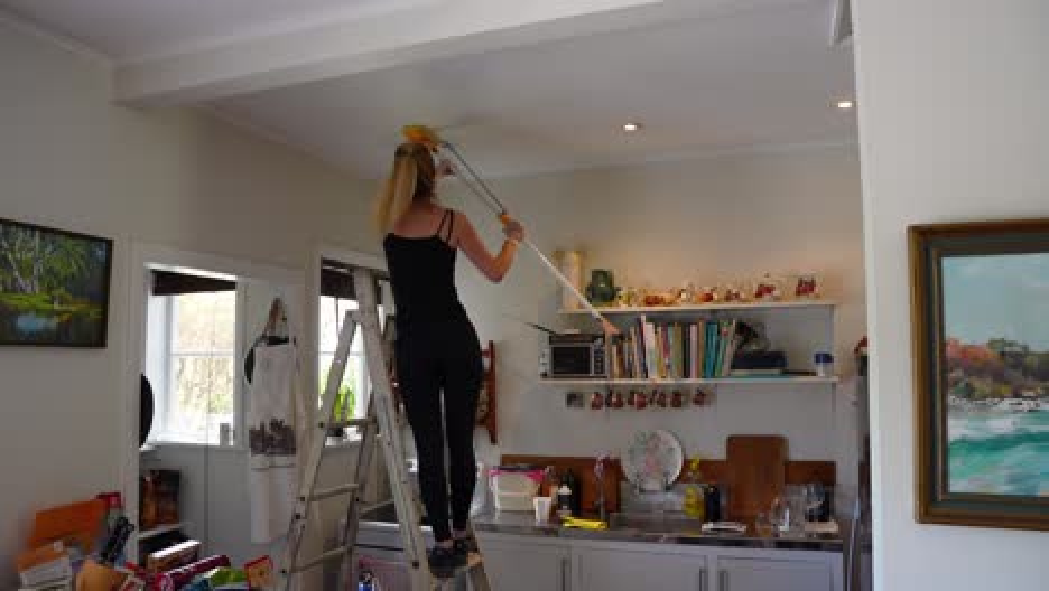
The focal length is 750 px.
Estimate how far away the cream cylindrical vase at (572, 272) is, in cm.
400.4
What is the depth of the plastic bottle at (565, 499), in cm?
388.1
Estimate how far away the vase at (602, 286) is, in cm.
393.4
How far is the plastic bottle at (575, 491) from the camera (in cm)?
396.5
